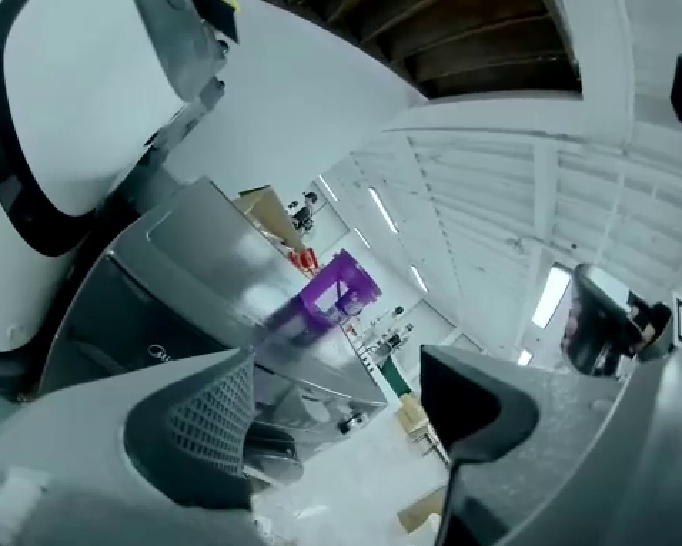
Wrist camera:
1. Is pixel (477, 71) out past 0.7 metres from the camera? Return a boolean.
true
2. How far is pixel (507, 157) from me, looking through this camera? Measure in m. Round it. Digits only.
1.4
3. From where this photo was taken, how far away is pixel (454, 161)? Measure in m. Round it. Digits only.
2.0
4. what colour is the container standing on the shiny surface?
It's purple.
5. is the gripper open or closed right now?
Open, jaws apart
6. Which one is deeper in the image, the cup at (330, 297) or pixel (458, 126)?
pixel (458, 126)
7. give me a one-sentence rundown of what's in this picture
A tilted wide-angle view past two gripper jaws shows a purple container on a shiny metallic surface, with a cardboard box behind it and a white-ceilinged workshop with strip lights in the background.
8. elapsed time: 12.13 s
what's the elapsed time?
The elapsed time is 12.13 s.
